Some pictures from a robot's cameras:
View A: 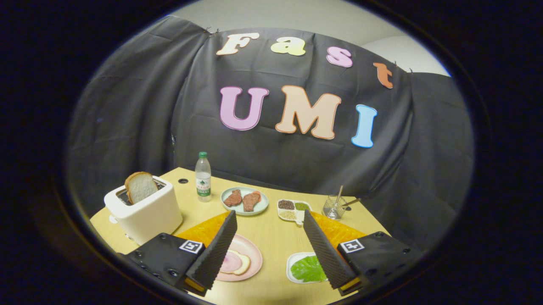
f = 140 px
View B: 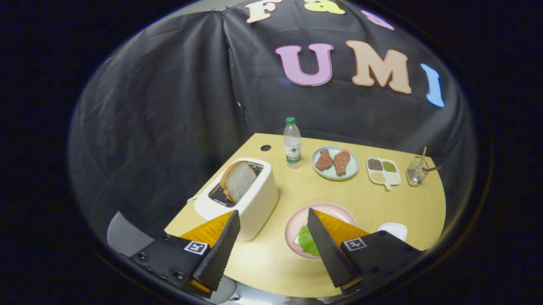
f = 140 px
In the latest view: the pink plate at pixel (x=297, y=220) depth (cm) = 36.0
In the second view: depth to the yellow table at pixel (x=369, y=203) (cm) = 37.1
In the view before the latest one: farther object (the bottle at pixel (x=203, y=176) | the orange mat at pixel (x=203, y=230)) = bottle
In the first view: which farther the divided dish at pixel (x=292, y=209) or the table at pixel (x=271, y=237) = divided dish
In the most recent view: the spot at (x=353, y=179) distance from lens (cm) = 47.3
